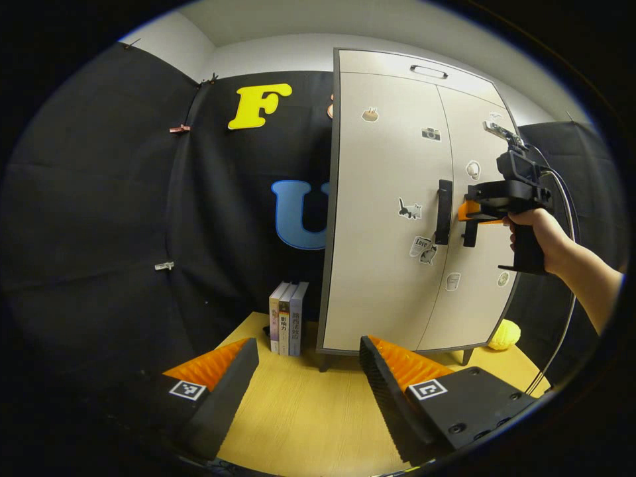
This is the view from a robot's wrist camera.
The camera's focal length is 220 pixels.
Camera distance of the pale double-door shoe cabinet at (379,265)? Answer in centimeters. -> 44.3 centimeters.
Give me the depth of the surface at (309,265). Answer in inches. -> 34.9 inches.
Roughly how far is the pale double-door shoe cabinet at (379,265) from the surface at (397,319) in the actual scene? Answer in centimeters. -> 17.0 centimeters.
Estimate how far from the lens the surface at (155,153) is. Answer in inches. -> 24.7 inches.
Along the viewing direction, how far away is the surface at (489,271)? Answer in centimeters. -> 40.1 centimeters.
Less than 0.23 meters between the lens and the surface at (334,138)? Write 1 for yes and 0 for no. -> 0
